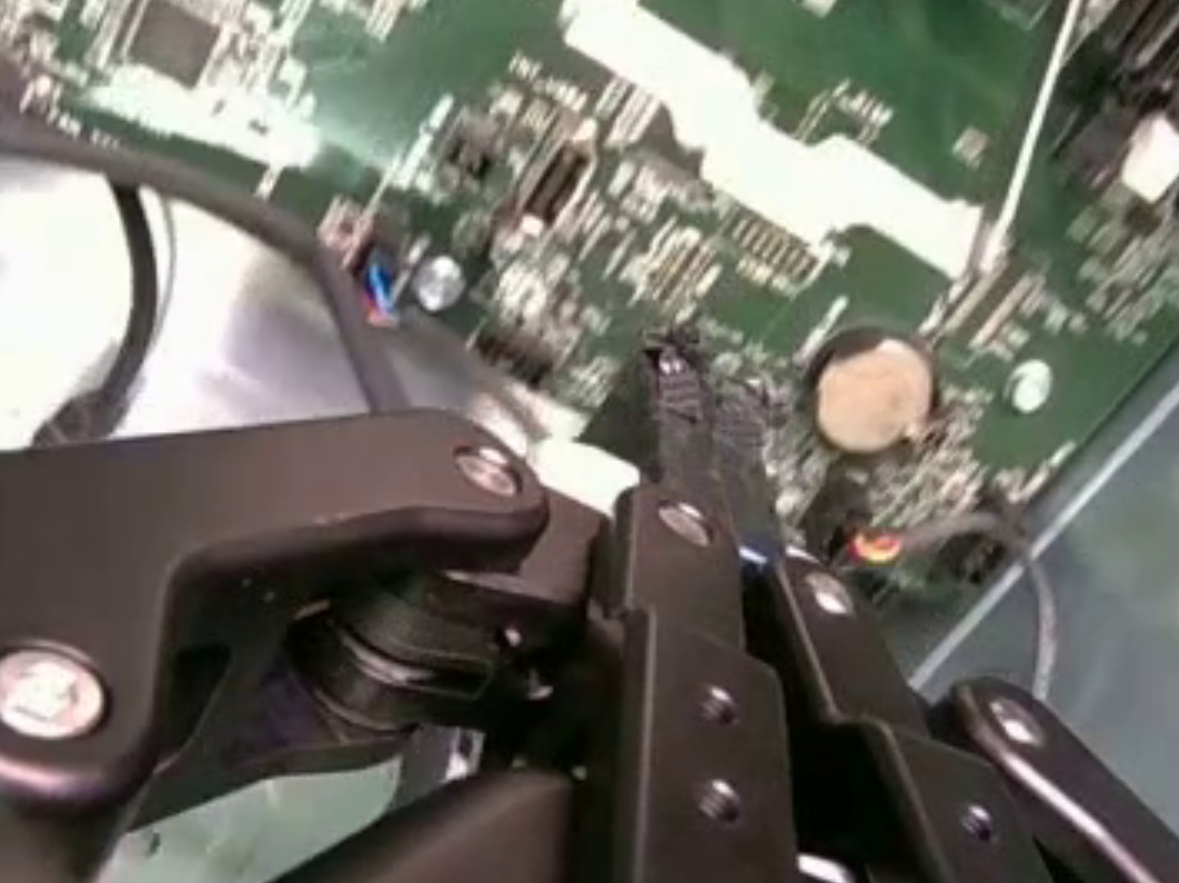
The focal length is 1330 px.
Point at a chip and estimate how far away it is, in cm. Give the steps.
Pixel: (174, 44)
Opposite edges: (133, 21), (207, 58)
Apparent span = sqrt((207 - 133)^2 + (58 - 21)^2) = 83 px
True span: about 1.2 cm
Depth = focal length * true span / apparent span = 1330 * 1.2 / 83 = 19.2 cm
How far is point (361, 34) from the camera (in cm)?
19.4
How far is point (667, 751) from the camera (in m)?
0.09
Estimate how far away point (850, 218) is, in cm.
20.9
